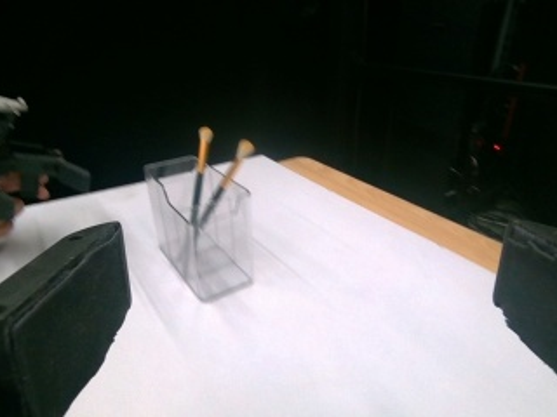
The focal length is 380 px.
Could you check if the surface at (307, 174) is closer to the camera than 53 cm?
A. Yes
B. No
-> B. No
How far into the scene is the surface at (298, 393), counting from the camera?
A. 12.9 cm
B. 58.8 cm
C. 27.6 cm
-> C. 27.6 cm
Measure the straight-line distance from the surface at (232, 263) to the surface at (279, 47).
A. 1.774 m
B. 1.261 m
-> B. 1.261 m
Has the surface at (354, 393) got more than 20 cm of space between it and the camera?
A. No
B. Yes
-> B. Yes
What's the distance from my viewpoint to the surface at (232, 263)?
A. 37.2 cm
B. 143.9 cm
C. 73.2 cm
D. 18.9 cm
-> A. 37.2 cm
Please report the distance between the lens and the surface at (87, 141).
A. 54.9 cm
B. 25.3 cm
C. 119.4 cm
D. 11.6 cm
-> C. 119.4 cm
